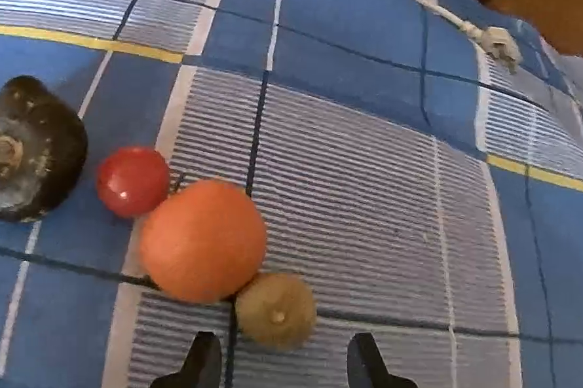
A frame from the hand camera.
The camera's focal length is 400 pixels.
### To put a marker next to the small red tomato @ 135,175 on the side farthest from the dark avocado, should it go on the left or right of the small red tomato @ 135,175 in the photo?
right

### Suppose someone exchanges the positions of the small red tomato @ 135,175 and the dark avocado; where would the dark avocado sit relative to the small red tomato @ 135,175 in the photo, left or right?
right

